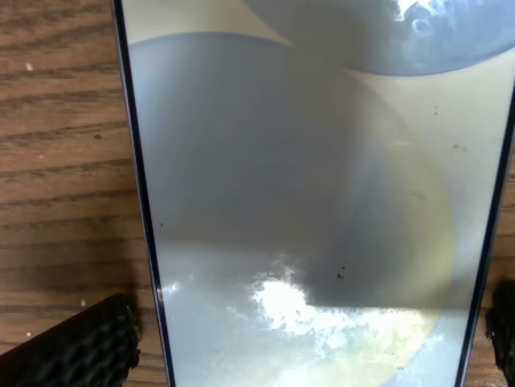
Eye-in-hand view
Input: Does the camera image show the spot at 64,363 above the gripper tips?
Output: nope
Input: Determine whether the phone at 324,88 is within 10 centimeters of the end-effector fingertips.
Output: yep
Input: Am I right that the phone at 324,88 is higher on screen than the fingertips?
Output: yep
